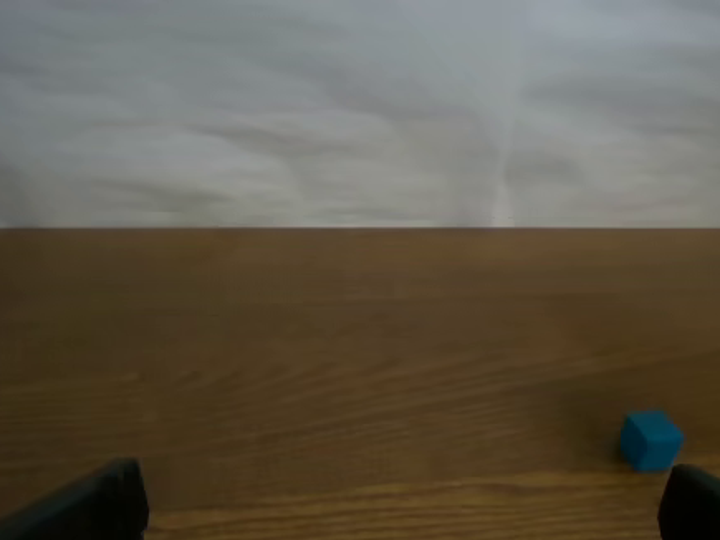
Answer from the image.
1. Left or right of the gripper: the blue cube located at (649, 439)?
Right.
2. How far from the camera would you say the blue cube located at (649, 439) is?
Approx. 33.3cm.
